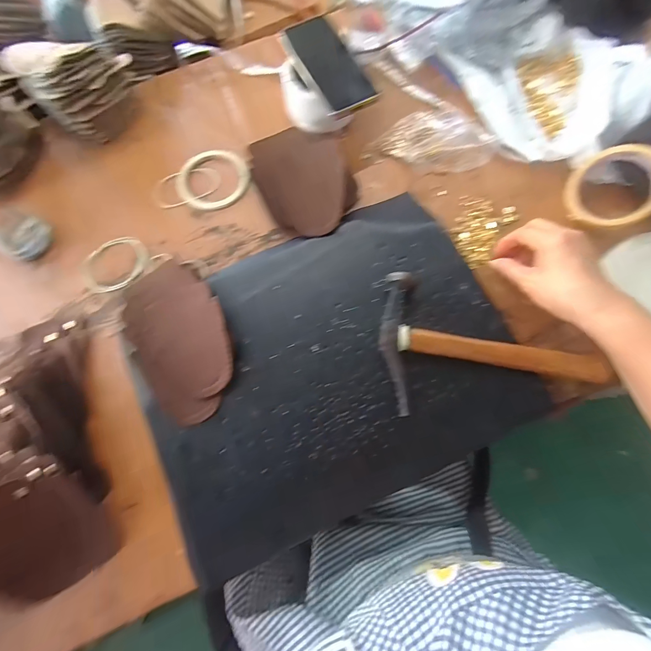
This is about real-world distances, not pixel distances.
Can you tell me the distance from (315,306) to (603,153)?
397mm

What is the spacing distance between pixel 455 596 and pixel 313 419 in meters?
0.19

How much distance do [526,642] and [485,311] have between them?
28.1cm

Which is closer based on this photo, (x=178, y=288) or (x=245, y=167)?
(x=178, y=288)

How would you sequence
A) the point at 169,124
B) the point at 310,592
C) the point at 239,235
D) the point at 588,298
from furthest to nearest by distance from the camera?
the point at 169,124 > the point at 239,235 > the point at 310,592 > the point at 588,298

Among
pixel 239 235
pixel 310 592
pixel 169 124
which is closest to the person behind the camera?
pixel 310 592

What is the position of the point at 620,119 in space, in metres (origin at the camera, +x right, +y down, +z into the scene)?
(0.364, -0.255, 0.408)

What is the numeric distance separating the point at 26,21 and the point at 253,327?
0.60m

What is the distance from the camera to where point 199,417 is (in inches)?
13.96

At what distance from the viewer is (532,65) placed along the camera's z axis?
497 millimetres

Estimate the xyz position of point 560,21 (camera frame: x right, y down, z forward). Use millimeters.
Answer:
(337, -437, 475)

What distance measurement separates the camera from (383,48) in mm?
501

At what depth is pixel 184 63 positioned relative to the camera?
0.54m

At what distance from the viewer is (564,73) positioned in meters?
0.49

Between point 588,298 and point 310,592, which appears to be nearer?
point 588,298

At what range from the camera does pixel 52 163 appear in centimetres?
47.7

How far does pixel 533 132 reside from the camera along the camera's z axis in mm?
457

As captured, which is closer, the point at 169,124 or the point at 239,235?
the point at 239,235

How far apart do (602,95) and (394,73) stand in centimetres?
27.4

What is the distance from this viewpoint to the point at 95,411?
1.252 ft

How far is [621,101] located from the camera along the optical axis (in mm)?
403

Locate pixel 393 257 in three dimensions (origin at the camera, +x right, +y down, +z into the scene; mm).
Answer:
(82, -83, 400)

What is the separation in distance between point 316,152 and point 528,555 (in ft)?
1.88
